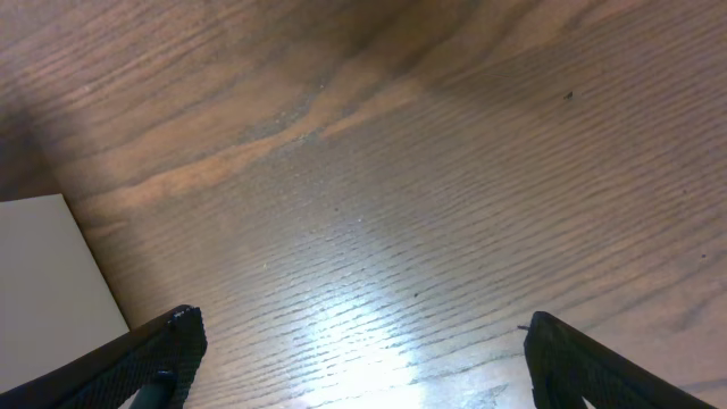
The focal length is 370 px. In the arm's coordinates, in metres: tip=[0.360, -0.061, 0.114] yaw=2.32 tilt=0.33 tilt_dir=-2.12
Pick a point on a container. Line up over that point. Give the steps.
Container: pixel (51, 278)
Where the gripper would land: (380, 238)
Gap right in the picture ≈ -0.186 m
Gap up in the picture ≈ -0.021 m
Picture right, in the arm's axes = (cos(yaw), sin(yaw)) = (cos(2.32), sin(2.32)) = (-0.681, 0.732)
Picture up, in the arm's axes = (-sin(yaw), cos(yaw)) = (-0.732, -0.681)
Move = gap right · picture right + gap up · picture up = -0.186 · (-0.681, 0.732) + (-0.021) · (-0.732, -0.681) = (0.142, -0.122) m
Target = tip + move = (0.360, -0.061) + (0.142, -0.122) = (0.502, -0.183) m
Length of the move = √(0.142² + (-0.122)²) = 0.187 m
Already lined up (within 0.02 m)? 0.187 ≥ 0.02, so no
